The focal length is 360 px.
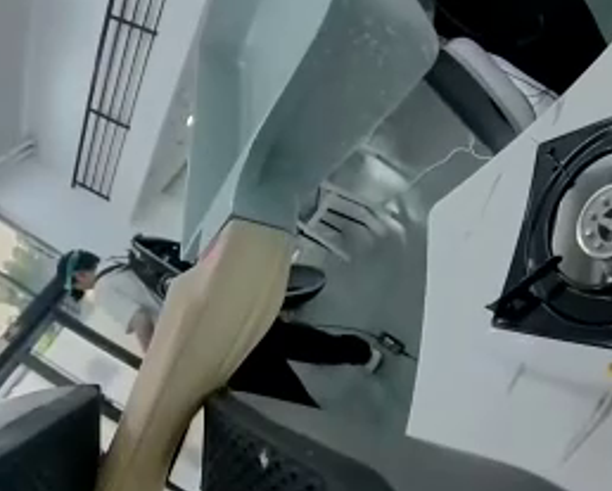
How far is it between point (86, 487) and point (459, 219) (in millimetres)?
670

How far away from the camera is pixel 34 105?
13.528 feet

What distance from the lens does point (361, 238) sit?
119.84 inches

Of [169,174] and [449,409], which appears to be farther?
[169,174]

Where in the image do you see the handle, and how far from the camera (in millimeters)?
(171, 397), 93 millimeters

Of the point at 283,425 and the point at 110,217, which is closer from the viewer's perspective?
the point at 283,425

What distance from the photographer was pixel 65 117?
14.037ft

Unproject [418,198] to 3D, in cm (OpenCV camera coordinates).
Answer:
(74.2, -29.8, 248.7)

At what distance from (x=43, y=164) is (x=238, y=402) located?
21.125 feet

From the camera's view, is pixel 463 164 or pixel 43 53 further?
pixel 43 53

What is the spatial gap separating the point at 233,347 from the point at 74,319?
477.8 cm

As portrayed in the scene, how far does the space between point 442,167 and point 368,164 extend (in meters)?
1.307

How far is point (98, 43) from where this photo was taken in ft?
12.078

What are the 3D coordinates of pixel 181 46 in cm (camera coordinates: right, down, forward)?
(-134.2, -244.6, 380.3)

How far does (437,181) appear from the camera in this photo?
2.358 meters

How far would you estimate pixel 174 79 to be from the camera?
4046mm

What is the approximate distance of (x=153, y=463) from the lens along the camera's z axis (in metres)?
0.090

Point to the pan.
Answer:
(304, 53)

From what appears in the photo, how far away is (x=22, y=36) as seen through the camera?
340.1cm
